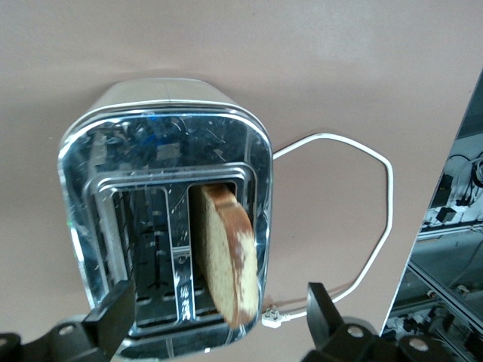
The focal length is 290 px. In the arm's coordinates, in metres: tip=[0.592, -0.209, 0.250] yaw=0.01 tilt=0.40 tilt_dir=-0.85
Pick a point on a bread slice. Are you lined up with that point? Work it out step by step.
Bread slice: pixel (223, 231)
Spot straight below the gripper: (202, 219)
Error right in the picture ≈ 0.010 m
Error up in the picture ≈ 0.007 m, after correcting for the viewing angle (in raw pixels, the point is below the landing spot)
Picture right, in the arm's axes = (cos(yaw), sin(yaw)) = (cos(0.01), sin(0.01)) = (1.000, 0.010)
Picture up, in the arm's axes = (-sin(yaw), cos(yaw)) = (-0.010, 1.000)
Move = error right × picture right + error up × picture up = 0.010 × (1.000, 0.010) + 0.007 × (-0.010, 1.000) = (0.010, 0.007) m
Target = tip + move = (0.592, -0.209) + (0.010, 0.007) = (0.602, -0.202) m
Length of the move = √(0.010² + 0.007²) = 0.012 m
Lined up (within 0.02 m)? 0.012 < 0.02, so yes
